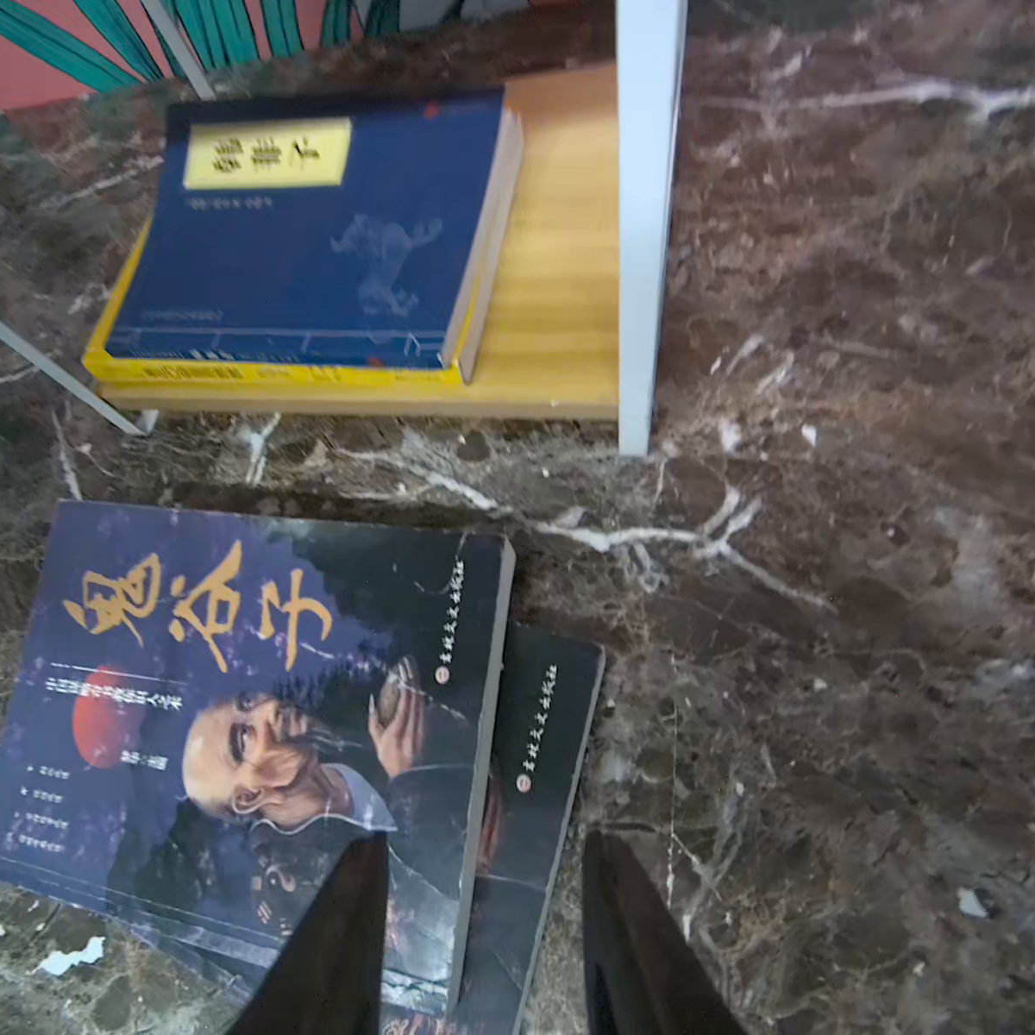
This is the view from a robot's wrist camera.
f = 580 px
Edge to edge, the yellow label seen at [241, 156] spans 0.032 metres.
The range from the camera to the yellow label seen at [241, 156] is 0.294 metres.
